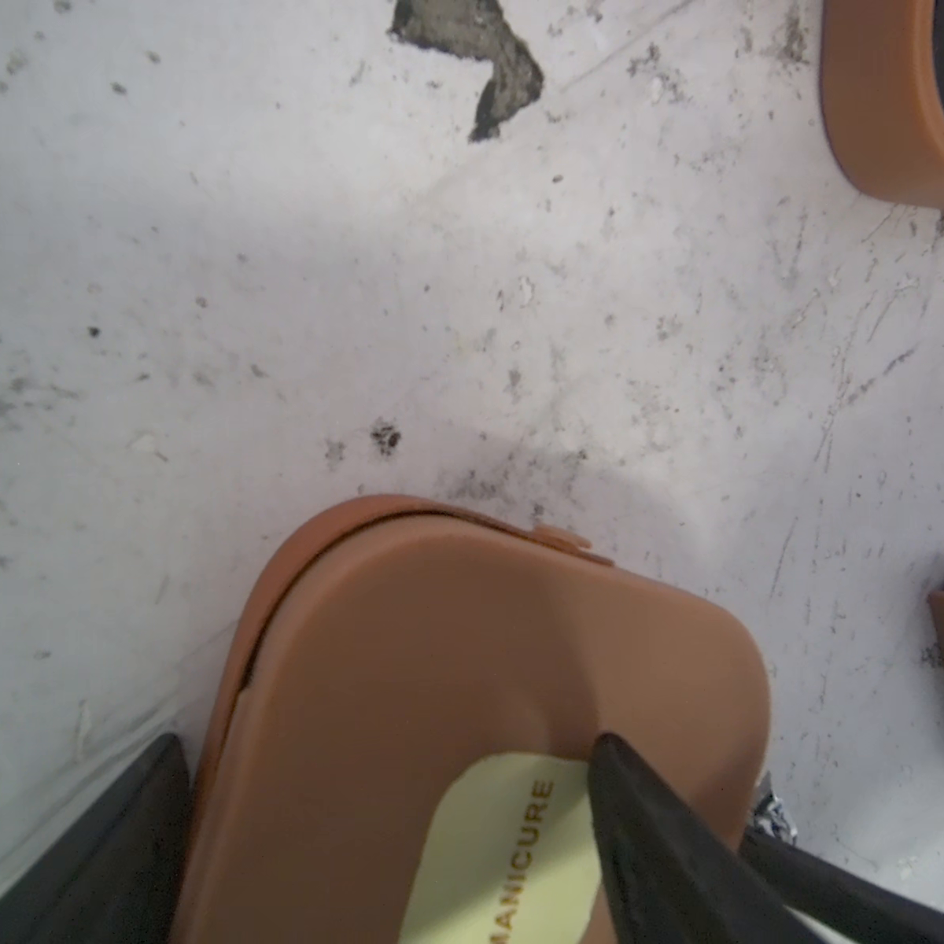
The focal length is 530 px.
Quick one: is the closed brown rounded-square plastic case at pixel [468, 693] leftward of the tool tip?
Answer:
No
